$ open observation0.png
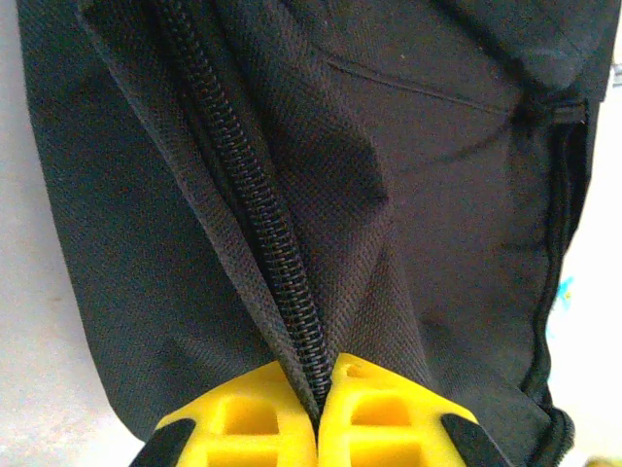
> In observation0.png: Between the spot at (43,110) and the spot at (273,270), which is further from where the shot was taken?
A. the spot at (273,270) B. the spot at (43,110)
B. the spot at (43,110)
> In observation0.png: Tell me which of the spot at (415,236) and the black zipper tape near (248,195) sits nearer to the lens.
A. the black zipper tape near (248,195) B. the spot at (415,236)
A. the black zipper tape near (248,195)
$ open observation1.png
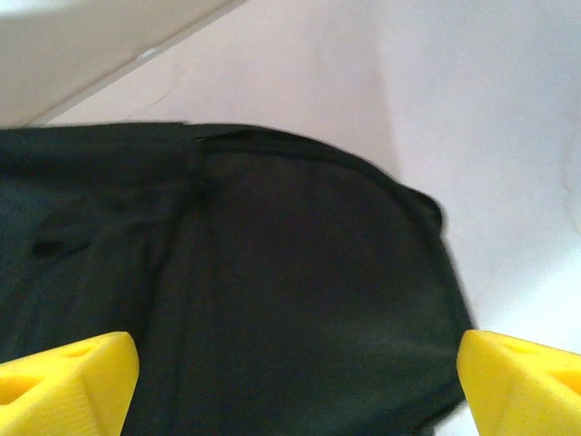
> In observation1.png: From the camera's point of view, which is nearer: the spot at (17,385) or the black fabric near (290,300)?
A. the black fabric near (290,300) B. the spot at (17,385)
B. the spot at (17,385)
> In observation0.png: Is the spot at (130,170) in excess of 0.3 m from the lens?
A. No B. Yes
A. No
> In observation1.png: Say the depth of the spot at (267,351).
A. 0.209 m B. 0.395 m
A. 0.209 m
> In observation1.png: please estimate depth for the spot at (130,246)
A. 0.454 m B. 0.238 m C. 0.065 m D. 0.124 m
B. 0.238 m
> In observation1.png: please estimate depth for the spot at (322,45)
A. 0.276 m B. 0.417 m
B. 0.417 m
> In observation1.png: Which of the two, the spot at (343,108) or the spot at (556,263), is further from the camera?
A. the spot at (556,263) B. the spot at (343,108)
B. the spot at (343,108)
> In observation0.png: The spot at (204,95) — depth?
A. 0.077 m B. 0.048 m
A. 0.077 m
